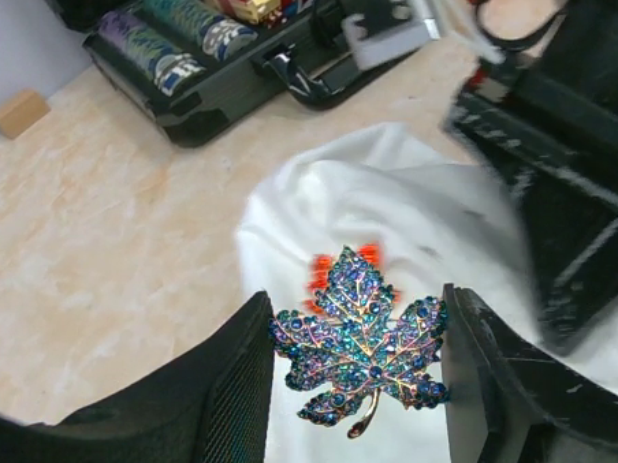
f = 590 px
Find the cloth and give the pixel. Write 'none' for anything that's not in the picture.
<420, 200>
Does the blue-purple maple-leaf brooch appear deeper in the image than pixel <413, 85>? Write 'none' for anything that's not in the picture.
no
